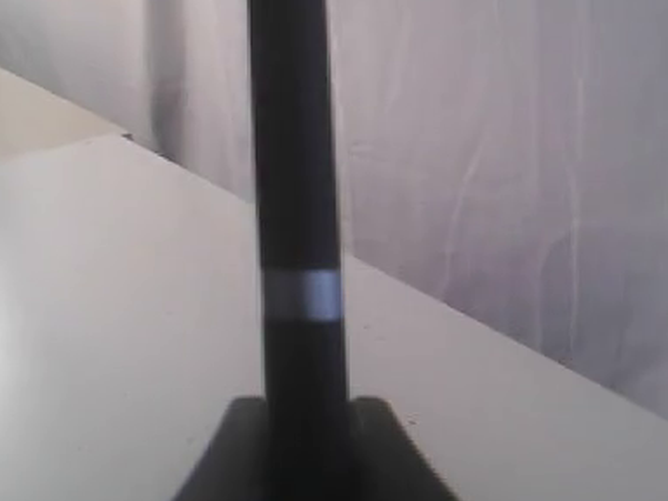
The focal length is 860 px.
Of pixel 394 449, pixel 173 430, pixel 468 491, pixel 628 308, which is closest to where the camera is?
pixel 394 449

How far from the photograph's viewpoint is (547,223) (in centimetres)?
77.3

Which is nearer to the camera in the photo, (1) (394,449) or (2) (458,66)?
(1) (394,449)

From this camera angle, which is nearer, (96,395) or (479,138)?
(96,395)

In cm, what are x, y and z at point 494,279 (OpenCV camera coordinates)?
(15.7, 2.8, 85.1)

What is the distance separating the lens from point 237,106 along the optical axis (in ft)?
3.766

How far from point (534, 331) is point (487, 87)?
0.772 ft

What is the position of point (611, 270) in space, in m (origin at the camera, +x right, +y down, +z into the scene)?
(0.231, 0.017, 0.732)

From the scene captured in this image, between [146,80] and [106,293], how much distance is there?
0.633m

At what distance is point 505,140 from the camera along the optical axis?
781mm

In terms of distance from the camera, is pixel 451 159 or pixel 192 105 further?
pixel 192 105

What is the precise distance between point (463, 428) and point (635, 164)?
24.9 cm

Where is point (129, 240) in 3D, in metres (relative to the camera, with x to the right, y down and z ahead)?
(-0.217, -0.010, 0.901)

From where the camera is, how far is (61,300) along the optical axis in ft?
2.605

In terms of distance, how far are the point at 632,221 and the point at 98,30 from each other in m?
1.042

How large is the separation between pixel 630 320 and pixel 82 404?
45.0 centimetres

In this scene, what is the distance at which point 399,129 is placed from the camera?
89.3 cm

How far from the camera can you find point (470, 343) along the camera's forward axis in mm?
705

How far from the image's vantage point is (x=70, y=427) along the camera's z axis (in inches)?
24.66

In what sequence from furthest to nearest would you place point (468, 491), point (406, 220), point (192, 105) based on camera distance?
1. point (192, 105)
2. point (406, 220)
3. point (468, 491)

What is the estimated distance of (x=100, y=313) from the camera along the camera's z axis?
30.26 inches

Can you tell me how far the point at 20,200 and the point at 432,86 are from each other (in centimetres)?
51.4

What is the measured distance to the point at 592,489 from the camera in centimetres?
55.6
